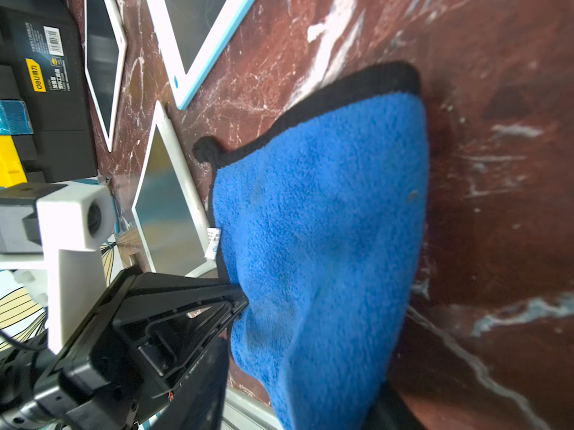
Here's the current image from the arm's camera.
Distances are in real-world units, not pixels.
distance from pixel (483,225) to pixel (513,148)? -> roughly 0.022 m
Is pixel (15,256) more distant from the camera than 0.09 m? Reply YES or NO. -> YES
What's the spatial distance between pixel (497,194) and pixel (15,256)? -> roughly 0.216 m
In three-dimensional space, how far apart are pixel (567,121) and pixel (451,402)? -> roughly 0.096 m
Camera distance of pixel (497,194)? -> roughly 0.073 m
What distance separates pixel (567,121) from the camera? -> roughly 0.060 m
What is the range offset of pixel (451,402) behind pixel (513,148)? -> roughly 0.028 m
